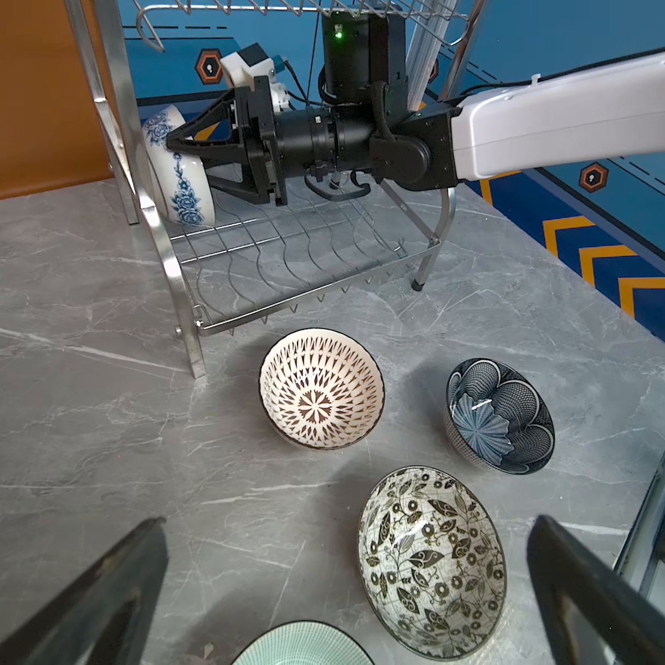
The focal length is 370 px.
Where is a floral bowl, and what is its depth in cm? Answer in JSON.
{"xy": [429, 546], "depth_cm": 31.9}
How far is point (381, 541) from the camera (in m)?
0.31
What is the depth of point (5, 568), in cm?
25.2
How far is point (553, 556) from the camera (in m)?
0.09
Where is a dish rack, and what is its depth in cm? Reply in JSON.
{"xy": [270, 257], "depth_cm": 49.2}
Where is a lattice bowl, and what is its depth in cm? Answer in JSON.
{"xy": [322, 379], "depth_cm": 38.1}
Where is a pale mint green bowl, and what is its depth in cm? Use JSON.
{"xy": [300, 643], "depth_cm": 23.5}
